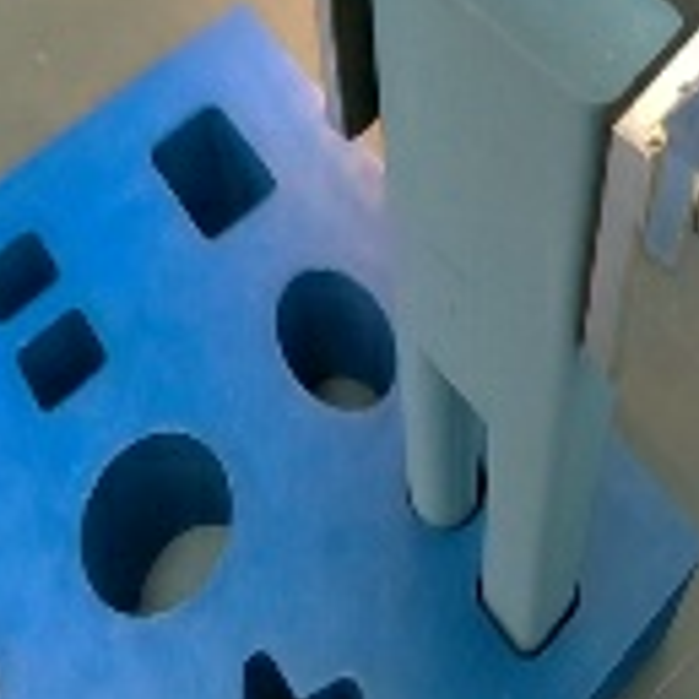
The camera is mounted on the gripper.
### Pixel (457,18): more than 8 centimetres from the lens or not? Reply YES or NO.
YES

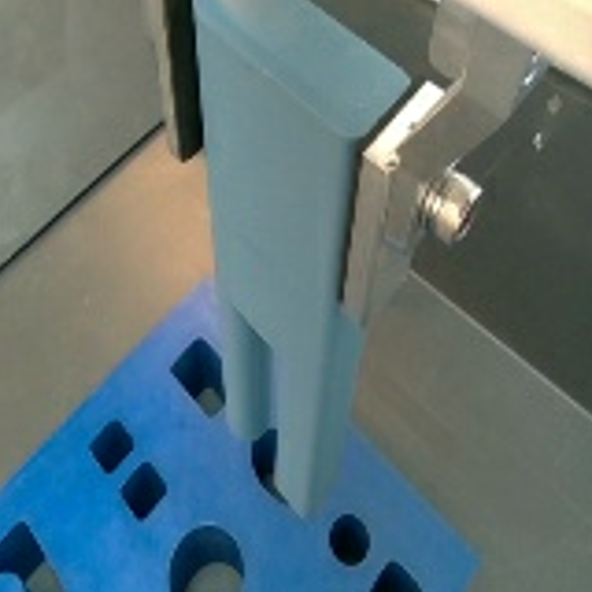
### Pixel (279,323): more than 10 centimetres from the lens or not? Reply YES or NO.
YES

